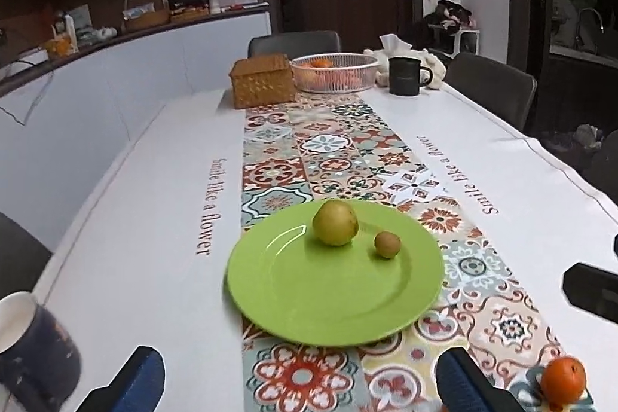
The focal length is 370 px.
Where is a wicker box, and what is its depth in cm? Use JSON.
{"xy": [262, 79], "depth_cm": 82.5}
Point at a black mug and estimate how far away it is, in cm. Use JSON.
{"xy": [401, 69], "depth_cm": 82.4}
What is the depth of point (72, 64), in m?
1.193
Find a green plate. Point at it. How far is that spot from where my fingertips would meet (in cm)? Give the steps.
Where the fingertips would meet: pixel (299, 346), depth: about 13.1 cm
Green plate: pixel (312, 293), depth: about 35.1 cm
Ahead = object depth - fingertip depth = 35.1 - 13.1 = 22.0 cm
Right of the fingertips: about 1.2 cm
Down from the fingertips: about 0.6 cm
Total distance = sqrt(ahead^2 + right^2 + down^2) = sqrt(22.0^2 + 1.2^2 + 0.6^2) = 22.0 cm
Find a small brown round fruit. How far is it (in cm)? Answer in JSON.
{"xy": [385, 241], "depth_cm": 36.9}
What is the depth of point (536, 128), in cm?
171.8
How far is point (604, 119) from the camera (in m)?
1.718
